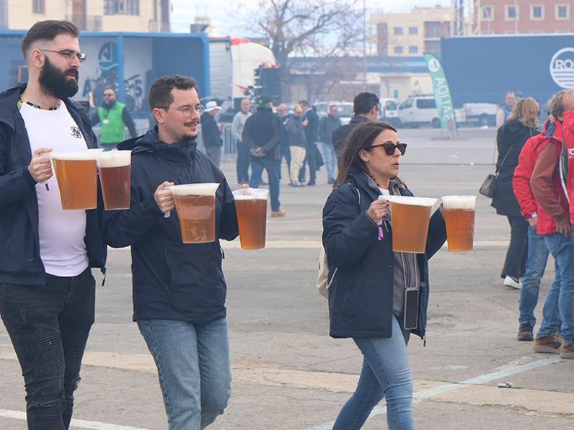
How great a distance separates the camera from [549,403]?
644 centimetres

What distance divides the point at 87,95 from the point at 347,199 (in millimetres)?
26730

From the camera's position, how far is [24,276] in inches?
177

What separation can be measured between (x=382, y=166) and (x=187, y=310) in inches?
39.9

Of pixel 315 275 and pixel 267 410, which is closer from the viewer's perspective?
pixel 267 410

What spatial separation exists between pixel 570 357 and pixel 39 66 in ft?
14.9

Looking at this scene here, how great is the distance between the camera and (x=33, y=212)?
14.7 ft

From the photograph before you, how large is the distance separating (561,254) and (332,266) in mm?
3492

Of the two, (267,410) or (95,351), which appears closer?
(267,410)

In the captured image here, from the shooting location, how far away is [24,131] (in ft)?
14.9

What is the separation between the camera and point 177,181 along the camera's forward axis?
4.63 meters

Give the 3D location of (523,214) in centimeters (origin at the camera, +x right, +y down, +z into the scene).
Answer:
(169, -1, 826)

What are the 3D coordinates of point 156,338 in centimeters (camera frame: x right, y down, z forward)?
(-52, 49, 458)

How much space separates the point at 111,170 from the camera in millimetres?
4324

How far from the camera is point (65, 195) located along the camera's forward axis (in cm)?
428

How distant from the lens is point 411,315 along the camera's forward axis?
4824 mm

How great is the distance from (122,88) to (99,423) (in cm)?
2605

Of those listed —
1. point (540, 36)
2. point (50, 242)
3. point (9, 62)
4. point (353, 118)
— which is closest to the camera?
point (50, 242)

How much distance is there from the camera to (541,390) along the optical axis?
6837 mm

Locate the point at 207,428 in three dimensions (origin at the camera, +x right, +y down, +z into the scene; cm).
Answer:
(-42, 112, 611)

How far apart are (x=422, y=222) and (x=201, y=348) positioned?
3.36ft

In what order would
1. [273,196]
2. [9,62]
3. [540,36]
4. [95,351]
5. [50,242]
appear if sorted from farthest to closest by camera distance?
[540,36]
[9,62]
[273,196]
[95,351]
[50,242]

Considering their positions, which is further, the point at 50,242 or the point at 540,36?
the point at 540,36
